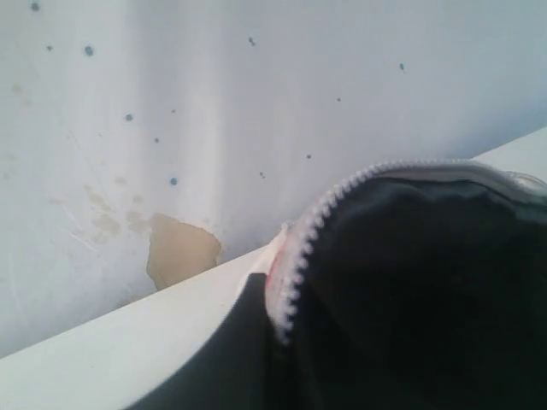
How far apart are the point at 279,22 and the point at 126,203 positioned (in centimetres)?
30.8

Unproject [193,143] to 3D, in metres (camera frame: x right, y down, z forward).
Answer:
(-0.103, -0.057, 0.553)

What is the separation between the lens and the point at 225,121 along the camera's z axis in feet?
1.802

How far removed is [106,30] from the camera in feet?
1.519

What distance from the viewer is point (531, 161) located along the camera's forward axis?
1.997 feet

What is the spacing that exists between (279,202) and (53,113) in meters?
0.319

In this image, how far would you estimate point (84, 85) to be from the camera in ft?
1.595

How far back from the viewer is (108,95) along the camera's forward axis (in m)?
0.497

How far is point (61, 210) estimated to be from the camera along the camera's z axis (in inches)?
21.75

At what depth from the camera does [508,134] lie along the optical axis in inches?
27.03

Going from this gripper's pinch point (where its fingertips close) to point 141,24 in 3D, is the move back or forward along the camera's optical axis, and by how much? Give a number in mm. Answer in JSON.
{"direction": "forward", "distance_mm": 348}

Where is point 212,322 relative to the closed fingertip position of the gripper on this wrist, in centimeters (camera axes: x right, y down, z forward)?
(-8.0, 14.8, 43.6)

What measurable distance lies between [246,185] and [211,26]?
0.220 m

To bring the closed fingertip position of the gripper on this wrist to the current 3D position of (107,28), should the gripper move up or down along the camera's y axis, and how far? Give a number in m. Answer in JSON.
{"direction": "up", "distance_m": 0.203}

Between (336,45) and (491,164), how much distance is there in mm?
300

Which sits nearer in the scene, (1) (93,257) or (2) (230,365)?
(2) (230,365)

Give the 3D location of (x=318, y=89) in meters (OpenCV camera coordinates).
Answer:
(0.062, -0.129, 0.561)

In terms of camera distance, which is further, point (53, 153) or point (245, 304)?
point (53, 153)

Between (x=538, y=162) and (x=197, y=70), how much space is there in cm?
48.7

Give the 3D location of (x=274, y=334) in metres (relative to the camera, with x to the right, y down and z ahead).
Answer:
(0.001, 0.031, 0.089)

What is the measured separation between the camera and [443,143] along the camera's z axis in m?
0.660

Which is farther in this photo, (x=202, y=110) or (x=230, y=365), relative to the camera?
(x=202, y=110)

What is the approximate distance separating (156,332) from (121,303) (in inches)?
4.37

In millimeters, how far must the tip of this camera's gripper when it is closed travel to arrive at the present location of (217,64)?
435

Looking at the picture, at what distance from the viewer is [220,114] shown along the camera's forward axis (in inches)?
21.37
